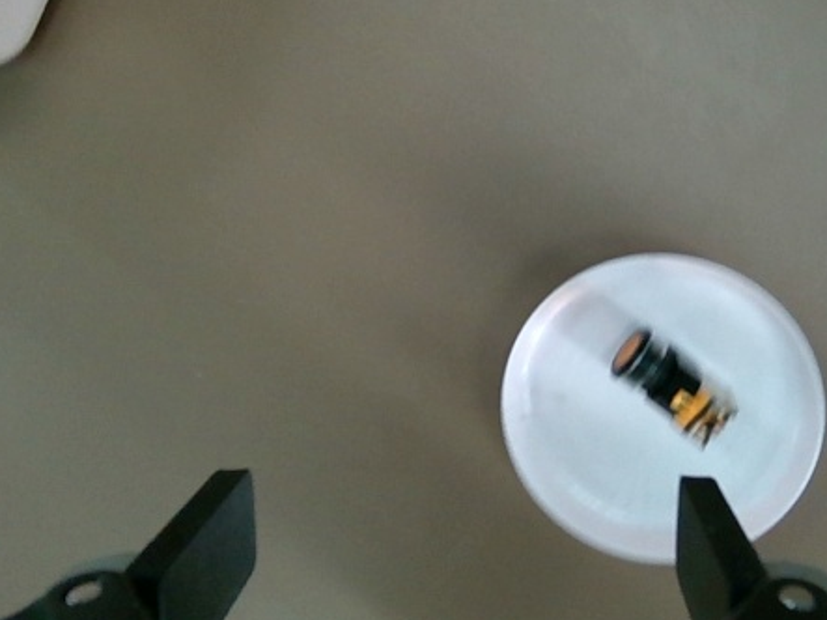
sideways move to the pink plate seen at (x=564, y=452) = right by 1.6 in
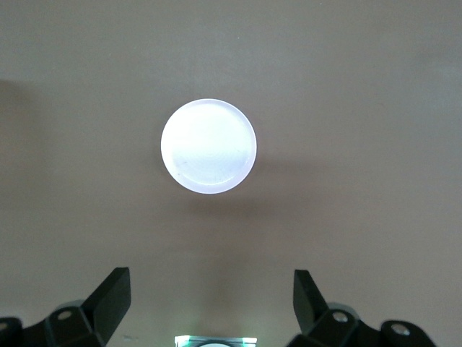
sideways move to the white plate seen at (x=208, y=145) = left by 1.3 in
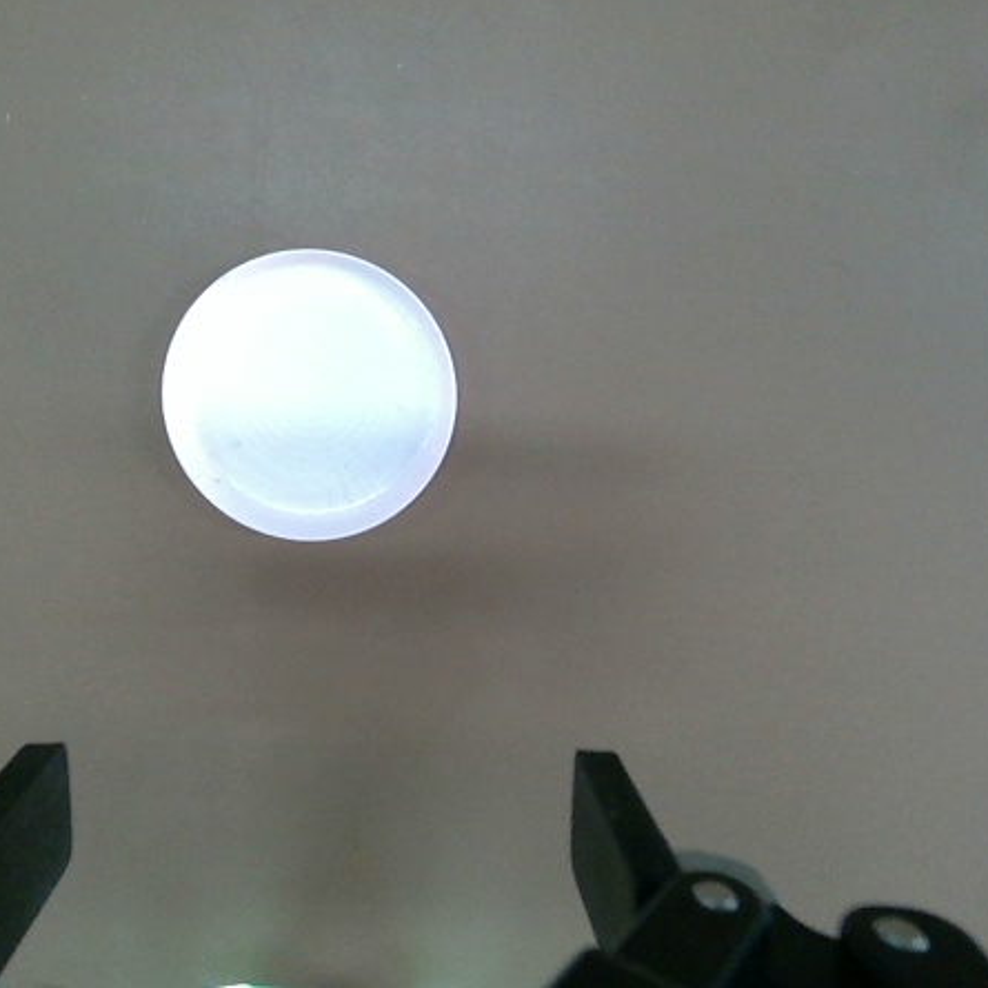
sideways move to the pink plate seen at (x=307, y=391) = left by 1.4 in
